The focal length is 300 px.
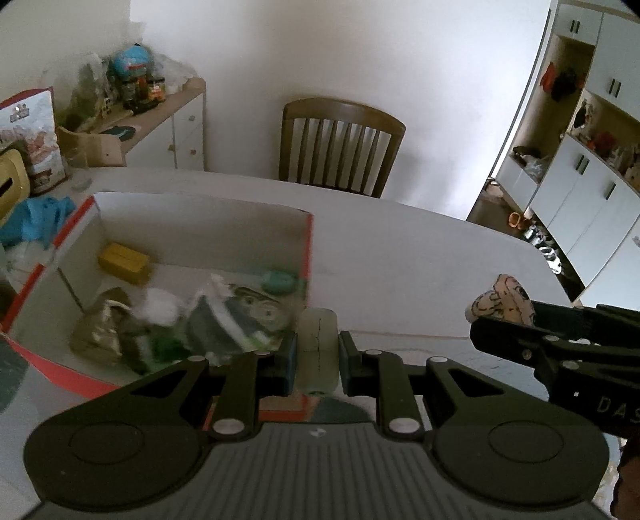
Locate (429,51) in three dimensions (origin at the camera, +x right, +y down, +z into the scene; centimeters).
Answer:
(41.6, -79.4, 83.5)

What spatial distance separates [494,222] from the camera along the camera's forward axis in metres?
2.207

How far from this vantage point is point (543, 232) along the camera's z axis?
2.011 meters

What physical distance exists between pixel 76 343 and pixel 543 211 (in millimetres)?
2837

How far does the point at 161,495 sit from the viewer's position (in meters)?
0.036

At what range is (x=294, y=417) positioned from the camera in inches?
6.75

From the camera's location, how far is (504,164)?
97.16 inches

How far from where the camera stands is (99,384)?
0.153 meters

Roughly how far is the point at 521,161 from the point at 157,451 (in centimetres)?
317.8

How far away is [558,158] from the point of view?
5.705 ft

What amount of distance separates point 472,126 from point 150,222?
1244 millimetres

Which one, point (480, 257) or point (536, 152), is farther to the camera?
point (536, 152)

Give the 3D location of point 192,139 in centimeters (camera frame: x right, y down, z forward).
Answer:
(-45.4, -46.2, 95.5)

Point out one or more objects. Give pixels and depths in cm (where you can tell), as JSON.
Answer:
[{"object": "drawstring pouch", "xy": [100, 328], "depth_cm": 24.4}, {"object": "yellow block", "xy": [125, 263], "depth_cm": 31.3}, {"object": "cluttered sideboard", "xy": [160, 116], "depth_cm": 69.1}, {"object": "blue cloth", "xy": [38, 220]}, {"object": "wooden chair", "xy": [340, 144], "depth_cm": 108.3}, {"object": "pale translucent cylinder", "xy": [318, 352], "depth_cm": 13.3}]

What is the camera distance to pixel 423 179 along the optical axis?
4.088ft

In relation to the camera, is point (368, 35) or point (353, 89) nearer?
point (368, 35)

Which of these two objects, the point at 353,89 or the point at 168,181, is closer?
the point at 168,181

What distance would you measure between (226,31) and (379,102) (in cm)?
64.1
